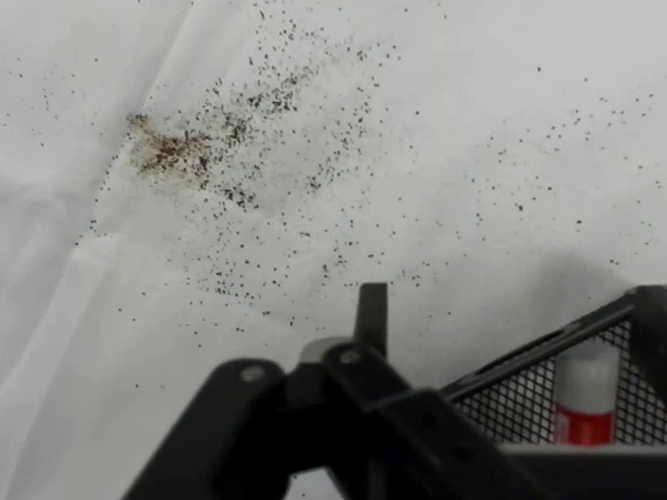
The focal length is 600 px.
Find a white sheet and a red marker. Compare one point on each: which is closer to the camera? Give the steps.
White sheet: pixel (503, 92), depth ≈ 23.7 cm
Red marker: pixel (588, 403), depth ≈ 20.3 cm
Comparison: 20.3 < 23.7
Closer to the camera: red marker
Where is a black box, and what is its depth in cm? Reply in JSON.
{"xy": [515, 401], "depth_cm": 22.3}
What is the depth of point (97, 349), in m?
0.26
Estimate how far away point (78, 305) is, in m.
0.26
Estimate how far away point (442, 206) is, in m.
0.24
